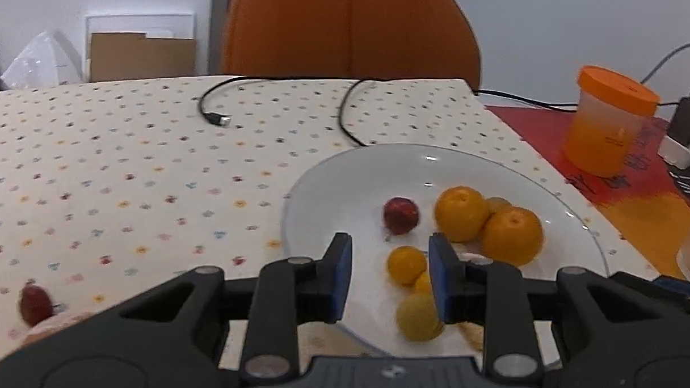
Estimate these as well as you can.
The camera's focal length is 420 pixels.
Operator: Slicing the image top to bottom at a point between the orange-lidded jar and the small orange fruit at pixel 461,210, would the orange-lidded jar be in the right or left half?
Robot: right
Operator: Suppose a tracker confused the two and placed the dark red fruit at pixel 401,213 at the orange-lidded jar's location. In the image, is its error toward the right or left?
Robot: right
